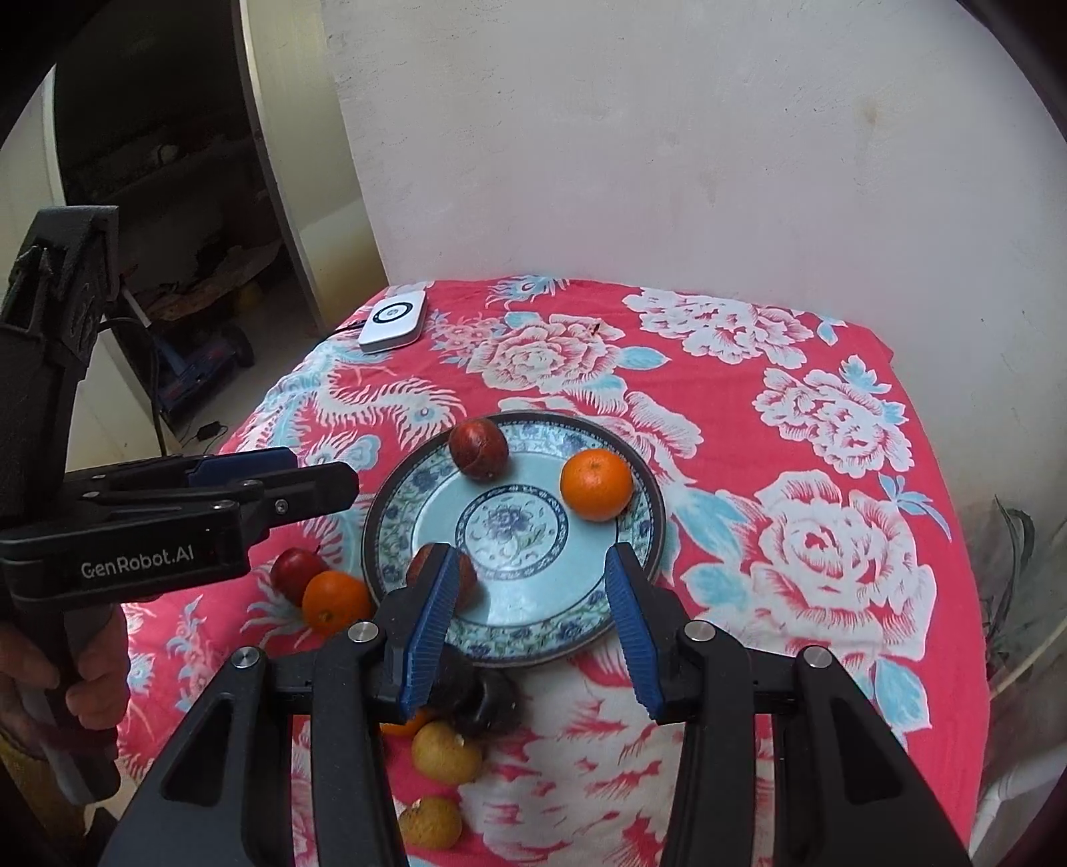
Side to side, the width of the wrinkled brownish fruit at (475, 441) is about 3.0 cm.
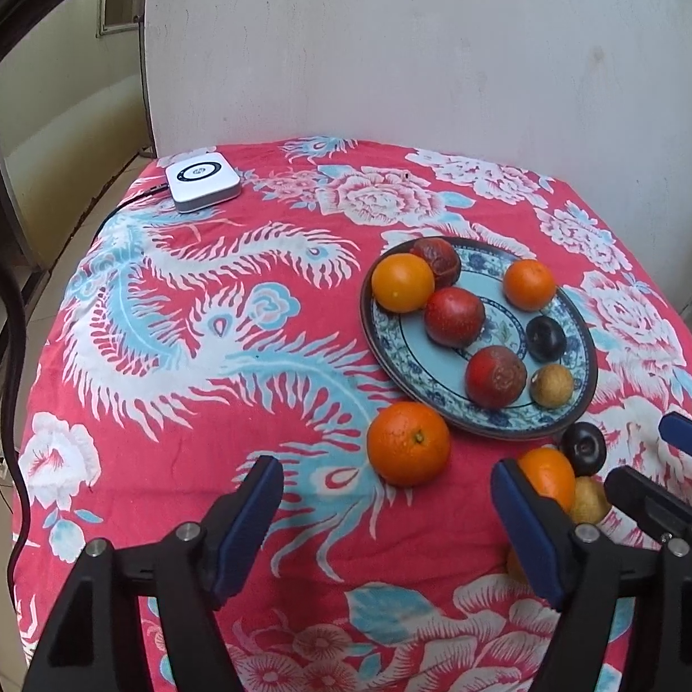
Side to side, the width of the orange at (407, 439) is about 3.3 cm.
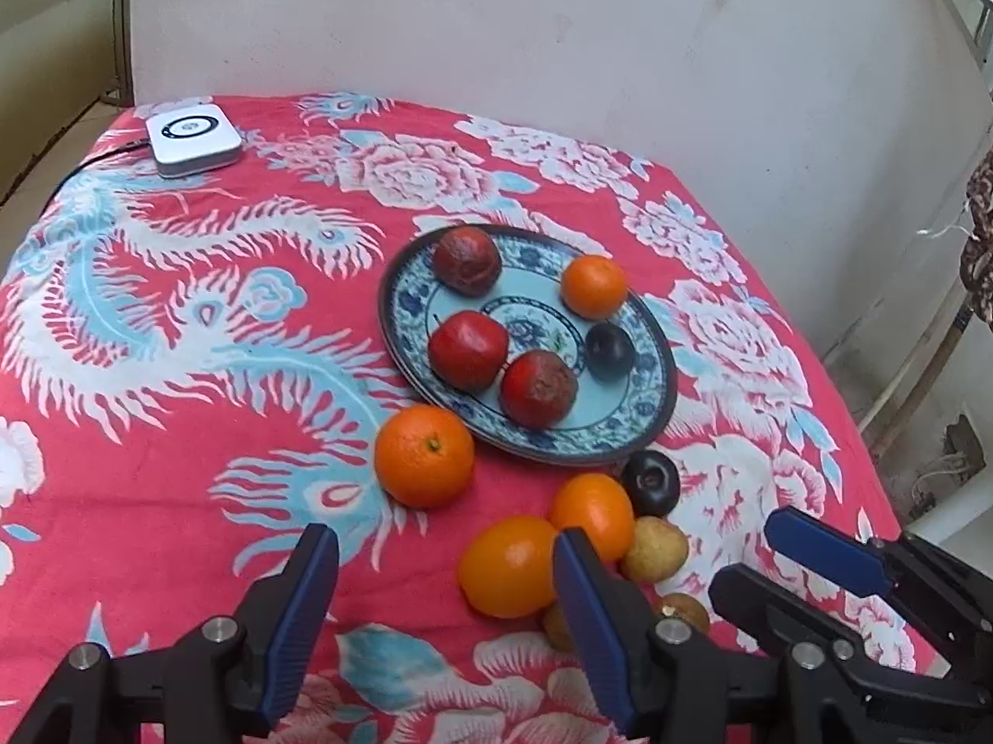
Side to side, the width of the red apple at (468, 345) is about 2.8 cm.
